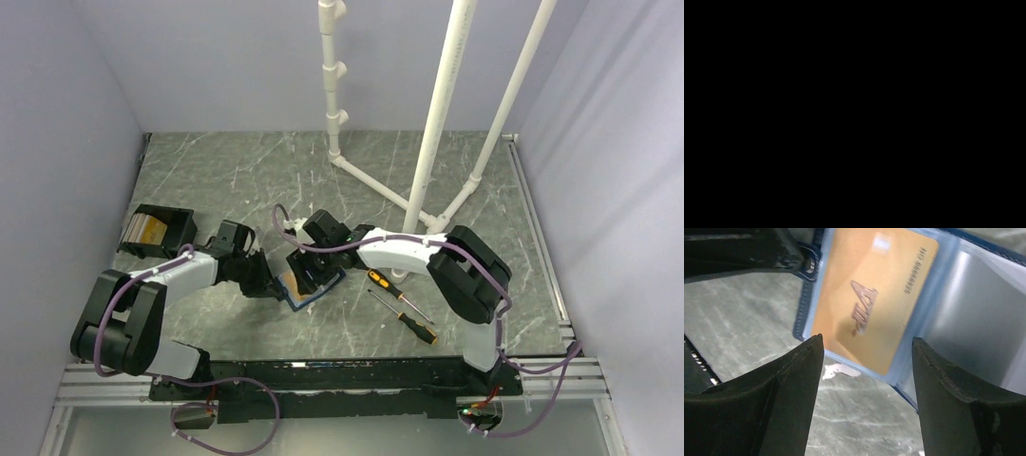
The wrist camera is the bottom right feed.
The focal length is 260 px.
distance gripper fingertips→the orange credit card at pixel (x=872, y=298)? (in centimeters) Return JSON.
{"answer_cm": 2.5}
